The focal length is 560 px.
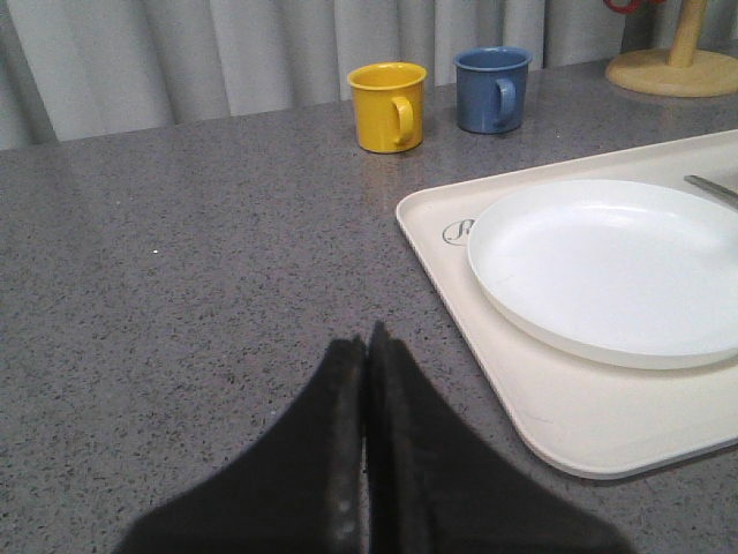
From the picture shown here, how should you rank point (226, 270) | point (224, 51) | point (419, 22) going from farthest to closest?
point (419, 22), point (224, 51), point (226, 270)

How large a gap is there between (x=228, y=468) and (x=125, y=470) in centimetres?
24.1

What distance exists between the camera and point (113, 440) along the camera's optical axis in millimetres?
291

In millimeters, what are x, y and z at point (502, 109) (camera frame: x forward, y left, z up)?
(559, -130, 140)

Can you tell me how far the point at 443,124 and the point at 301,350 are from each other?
0.371 metres

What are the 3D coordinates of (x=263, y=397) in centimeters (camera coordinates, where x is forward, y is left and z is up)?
(30.7, 5.8, -7.9)

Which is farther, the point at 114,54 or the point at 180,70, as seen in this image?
the point at 180,70

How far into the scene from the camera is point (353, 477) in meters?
0.073

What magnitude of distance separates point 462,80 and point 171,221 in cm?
31.6

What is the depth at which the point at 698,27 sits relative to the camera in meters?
0.660

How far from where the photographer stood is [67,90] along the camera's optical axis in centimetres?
63.5

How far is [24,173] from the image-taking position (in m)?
0.588

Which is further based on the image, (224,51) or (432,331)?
(224,51)

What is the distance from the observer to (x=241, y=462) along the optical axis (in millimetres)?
73

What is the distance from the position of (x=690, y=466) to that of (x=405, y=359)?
21.2 centimetres

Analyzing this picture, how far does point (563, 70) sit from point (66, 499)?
714 mm

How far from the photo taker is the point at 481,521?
0.061 metres

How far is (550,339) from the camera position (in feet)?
1.033

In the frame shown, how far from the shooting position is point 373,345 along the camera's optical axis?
128 mm

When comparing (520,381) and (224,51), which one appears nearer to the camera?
(520,381)

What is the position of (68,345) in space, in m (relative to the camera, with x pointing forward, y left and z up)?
(0.356, 0.188, -0.059)

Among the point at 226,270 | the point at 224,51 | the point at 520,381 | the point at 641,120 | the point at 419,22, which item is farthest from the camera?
the point at 419,22
